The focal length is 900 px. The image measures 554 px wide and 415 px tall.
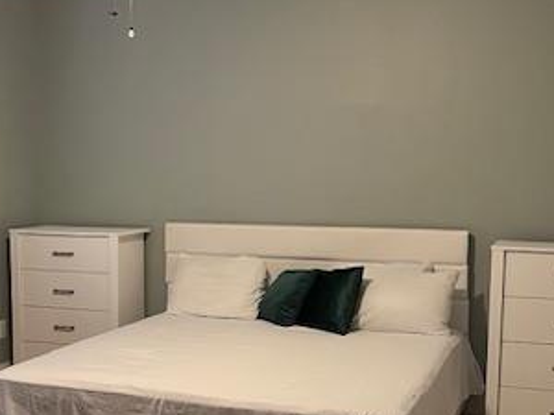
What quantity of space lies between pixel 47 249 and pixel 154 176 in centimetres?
80

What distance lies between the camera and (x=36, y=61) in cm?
570

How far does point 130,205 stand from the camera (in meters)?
5.60

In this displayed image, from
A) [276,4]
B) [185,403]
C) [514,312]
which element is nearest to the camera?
[185,403]

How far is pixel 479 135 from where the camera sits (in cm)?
493

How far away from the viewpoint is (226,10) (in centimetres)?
534

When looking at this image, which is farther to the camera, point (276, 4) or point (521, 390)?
point (276, 4)

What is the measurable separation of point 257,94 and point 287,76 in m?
0.20

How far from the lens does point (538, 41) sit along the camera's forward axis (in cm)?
483

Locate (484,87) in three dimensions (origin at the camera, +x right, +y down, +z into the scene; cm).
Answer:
(108, -62, 491)

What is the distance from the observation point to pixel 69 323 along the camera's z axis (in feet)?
17.3

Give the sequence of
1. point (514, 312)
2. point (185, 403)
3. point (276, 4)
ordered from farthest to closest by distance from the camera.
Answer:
point (276, 4) > point (514, 312) > point (185, 403)

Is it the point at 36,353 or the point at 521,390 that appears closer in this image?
the point at 521,390

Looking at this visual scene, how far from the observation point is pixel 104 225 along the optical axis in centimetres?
565

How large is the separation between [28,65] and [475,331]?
313 cm

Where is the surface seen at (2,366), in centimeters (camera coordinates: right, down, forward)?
(-169, 98, 541)

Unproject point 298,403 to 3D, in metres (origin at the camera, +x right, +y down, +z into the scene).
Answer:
(0.08, 0.71, 3.24)

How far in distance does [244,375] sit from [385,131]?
1.95m

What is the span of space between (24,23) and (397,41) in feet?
7.55

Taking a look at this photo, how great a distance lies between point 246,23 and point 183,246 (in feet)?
4.43

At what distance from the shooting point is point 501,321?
4.46m

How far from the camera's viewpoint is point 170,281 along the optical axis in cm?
535

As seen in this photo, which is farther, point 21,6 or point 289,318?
point 21,6
